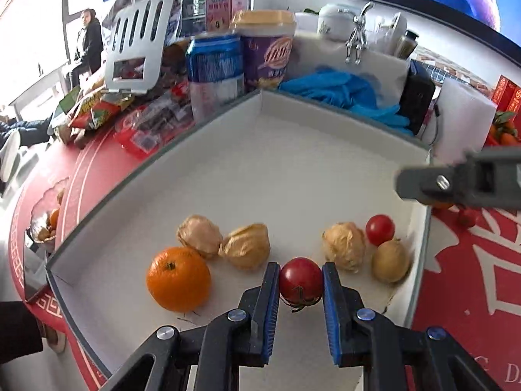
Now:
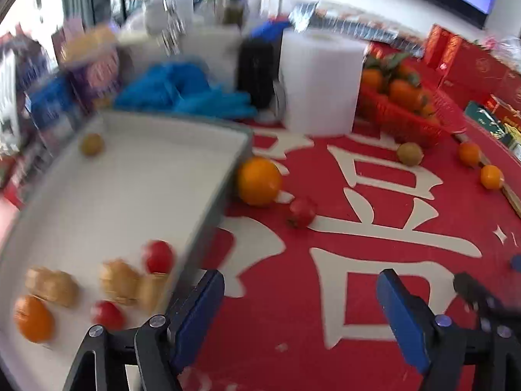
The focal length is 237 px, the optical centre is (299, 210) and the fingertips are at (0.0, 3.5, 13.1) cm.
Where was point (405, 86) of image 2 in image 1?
[512, 139]
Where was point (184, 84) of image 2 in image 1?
[357, 93]
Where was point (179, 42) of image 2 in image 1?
[361, 56]
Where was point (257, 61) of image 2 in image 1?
[421, 94]
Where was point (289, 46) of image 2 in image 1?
[449, 90]
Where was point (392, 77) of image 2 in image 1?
[503, 130]
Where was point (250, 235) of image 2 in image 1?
[436, 228]
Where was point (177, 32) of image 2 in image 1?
[362, 47]
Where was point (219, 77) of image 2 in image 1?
[387, 96]
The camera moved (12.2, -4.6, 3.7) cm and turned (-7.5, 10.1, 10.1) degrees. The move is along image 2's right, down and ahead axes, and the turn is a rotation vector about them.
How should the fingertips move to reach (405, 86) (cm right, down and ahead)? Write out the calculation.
Same point in image 1: (512, 139)
Lens distortion: too large to triangulate
Depth ≈ 21.6 cm
Right of the camera ≈ 11.7 cm
Down from the camera ≈ -13.7 cm
From the fingertips = (right, down, depth) - fingertips = (11.7, -13.7, 21.6) - (0.0, 3.5, 13.1) = (11.7, -17.2, 8.5) cm
Between the fingers? no
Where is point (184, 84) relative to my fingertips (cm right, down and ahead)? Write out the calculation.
Same point in image 1: (357, 93)
Lens distortion: too large to triangulate
Depth ≈ 20.8 cm
Right of the camera ≈ -12.5 cm
Down from the camera ≈ -13.6 cm
From the fingertips = (right, down, depth) - fingertips = (-12.5, -13.6, 20.8) - (0.0, 3.5, 13.1) = (-12.5, -17.1, 7.7) cm
Between the fingers? no
